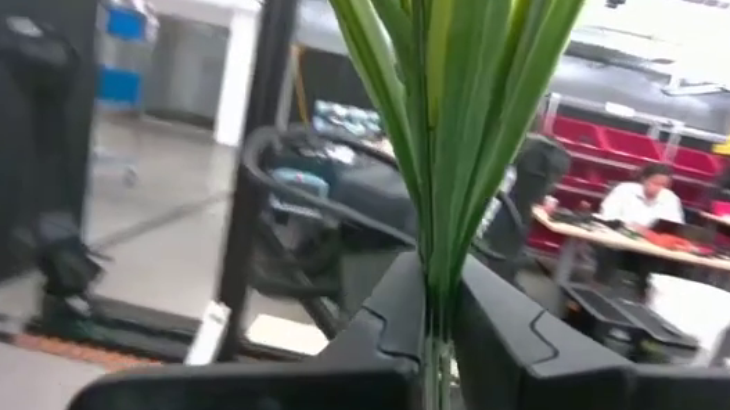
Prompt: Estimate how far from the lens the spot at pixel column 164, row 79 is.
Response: It's 469cm away.

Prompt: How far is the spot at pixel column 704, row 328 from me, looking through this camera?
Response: Maybe 227cm.

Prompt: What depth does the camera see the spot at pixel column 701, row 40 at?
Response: Somewhere near 388cm.

